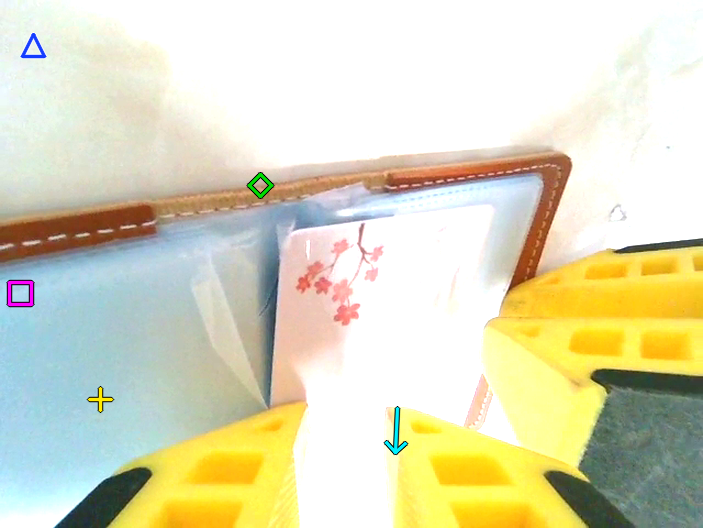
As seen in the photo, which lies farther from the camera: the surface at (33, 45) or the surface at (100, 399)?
surface at (100, 399)
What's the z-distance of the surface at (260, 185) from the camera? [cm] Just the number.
7.5
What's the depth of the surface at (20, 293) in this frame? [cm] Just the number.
6.2
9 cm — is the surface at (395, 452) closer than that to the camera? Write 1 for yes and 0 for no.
1
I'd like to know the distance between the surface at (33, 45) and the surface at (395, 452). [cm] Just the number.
7.9
